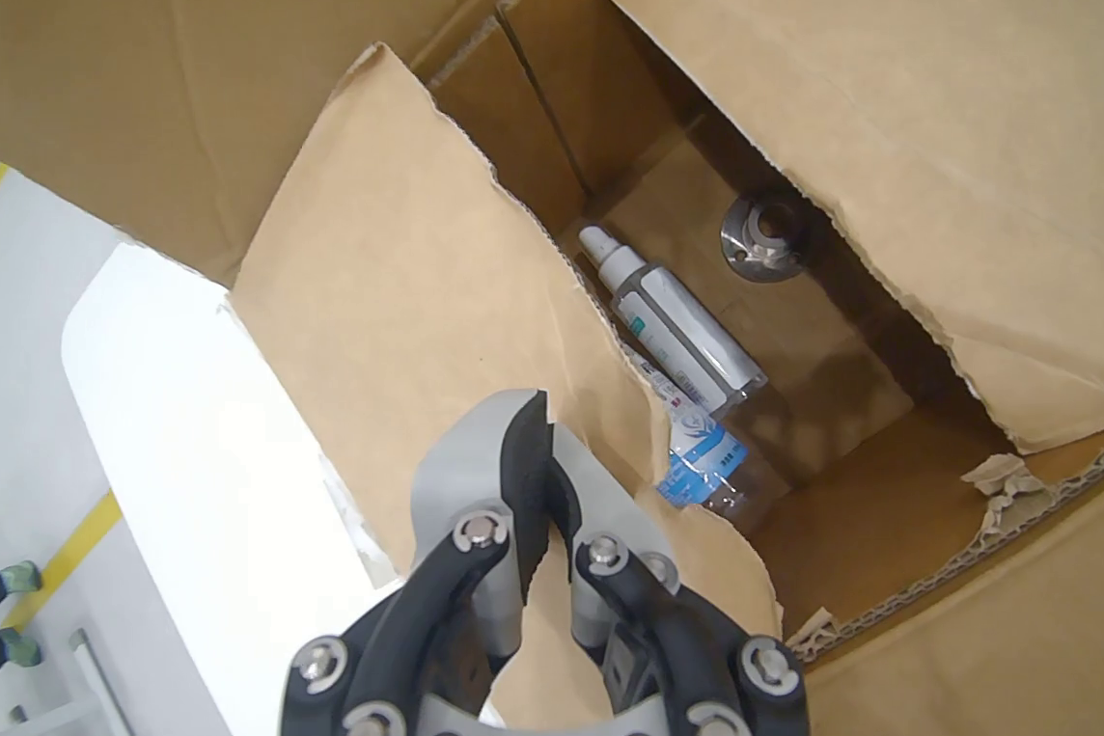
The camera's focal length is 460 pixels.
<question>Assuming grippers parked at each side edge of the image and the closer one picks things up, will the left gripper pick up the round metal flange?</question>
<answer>no</answer>
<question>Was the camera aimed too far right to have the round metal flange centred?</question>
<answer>no</answer>
